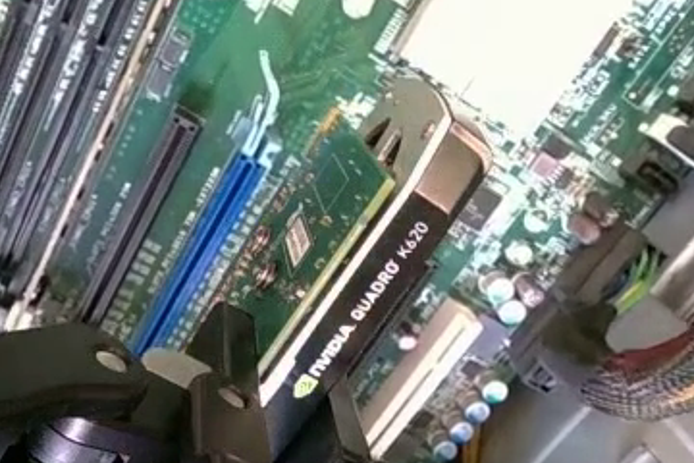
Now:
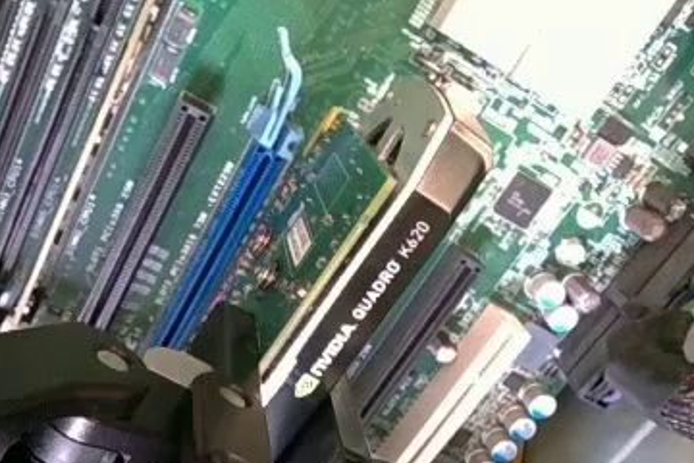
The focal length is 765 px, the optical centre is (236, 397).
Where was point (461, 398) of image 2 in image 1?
[421, 382]
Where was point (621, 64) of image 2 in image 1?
[561, 88]
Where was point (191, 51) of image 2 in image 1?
[183, 69]
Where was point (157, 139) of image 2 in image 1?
[152, 147]
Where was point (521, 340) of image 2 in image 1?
[473, 330]
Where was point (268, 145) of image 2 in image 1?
[250, 154]
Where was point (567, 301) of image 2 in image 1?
[515, 297]
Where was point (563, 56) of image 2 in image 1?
[508, 81]
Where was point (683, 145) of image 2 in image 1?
[617, 160]
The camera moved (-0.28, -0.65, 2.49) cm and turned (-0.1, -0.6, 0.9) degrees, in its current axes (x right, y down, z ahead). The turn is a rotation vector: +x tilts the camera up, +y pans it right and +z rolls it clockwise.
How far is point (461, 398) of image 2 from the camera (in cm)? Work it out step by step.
In image 1: (421, 382)
Lens distortion: small
Corrected for the turn = (421, 382) rotated by (0.1, 0.6, -0.9) degrees = (429, 378)
Parallax in x = 429 - 461 = -32 px
Pixels from centre = 429 - 236 = 193 px
Depth = (focal length × move right - pixels from centre × move ahead) / parallax = (765 × (-0.28) - 193 × 2.49) / (-32) = (-214.2 - 480.57) / (-32) = -694.77 / (-32) = 21.7 cm
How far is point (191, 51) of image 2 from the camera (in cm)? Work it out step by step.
In image 1: (183, 69)
Lens distortion: small
Corrected for the turn = (183, 69) rotated by (0.1, 0.6, -0.9) degrees = (186, 68)
Parallax in y = 68 - 51 = 17 px
Pixels from centre = 68 - 397 = -329 px
Depth = (focal length × move down - pixels from centre × move ahead) / parallax = (765 × (-0.65) - (-329) × 2.49) / 17 = (-497.25 - (-819.21)) / 17 = 321.96 / 17 = 18.9 cm
